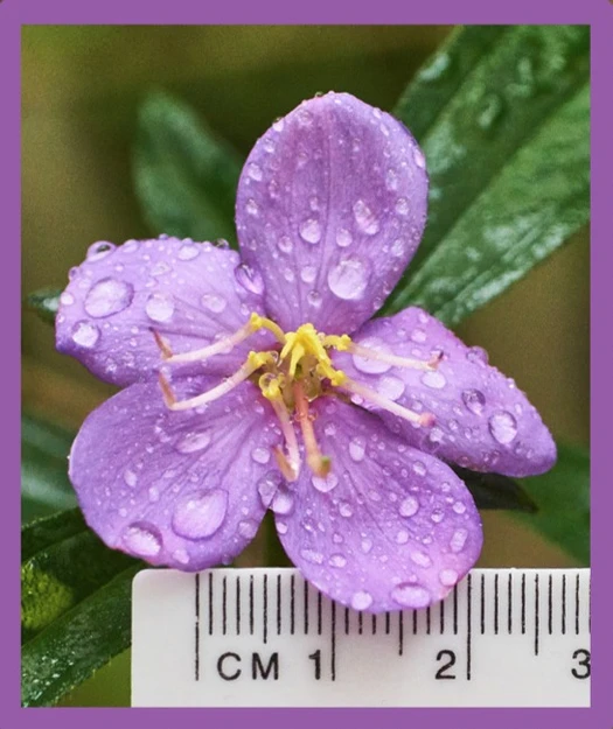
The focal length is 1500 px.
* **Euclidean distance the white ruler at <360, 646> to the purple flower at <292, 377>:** 2.1 centimeters.
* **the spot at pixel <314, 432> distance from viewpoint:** 10.9 centimeters.
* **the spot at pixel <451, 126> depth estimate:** 12.6 centimeters.
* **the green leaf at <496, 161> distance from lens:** 12.5 centimeters.
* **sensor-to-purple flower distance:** 10.8 centimeters.
